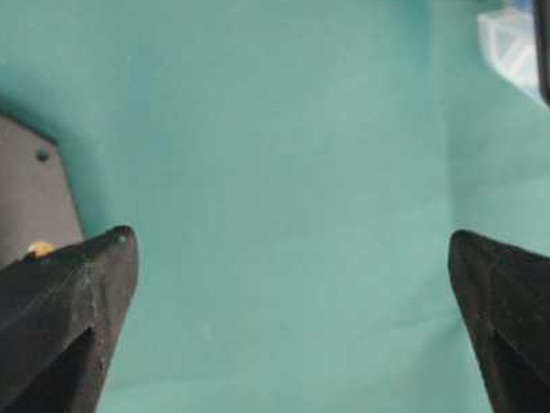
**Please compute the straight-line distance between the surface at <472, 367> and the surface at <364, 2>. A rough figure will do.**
The surface at <472, 367> and the surface at <364, 2> are 22 centimetres apart.

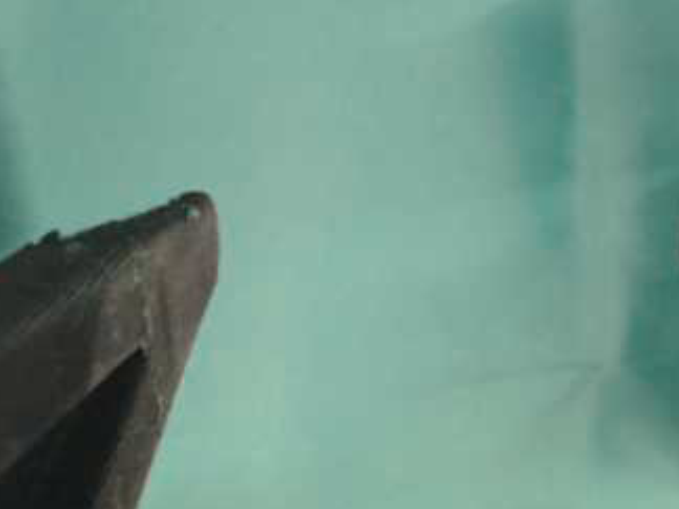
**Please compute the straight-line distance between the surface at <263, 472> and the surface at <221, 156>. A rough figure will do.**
The surface at <263, 472> and the surface at <221, 156> are 12 centimetres apart.

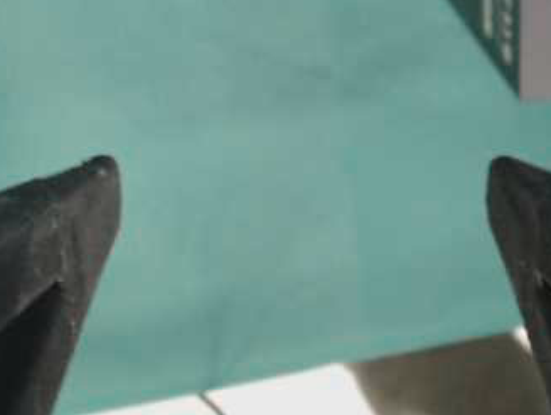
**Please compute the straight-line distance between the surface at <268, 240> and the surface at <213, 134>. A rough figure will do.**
The surface at <268, 240> and the surface at <213, 134> are 5 centimetres apart.

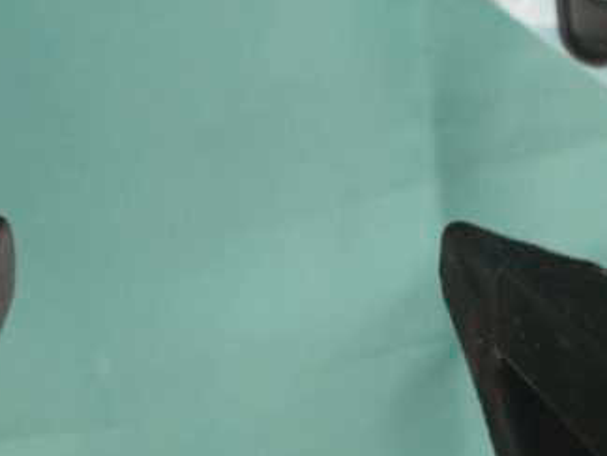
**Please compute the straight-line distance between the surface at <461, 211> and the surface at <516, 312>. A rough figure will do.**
The surface at <461, 211> and the surface at <516, 312> are 33 centimetres apart.

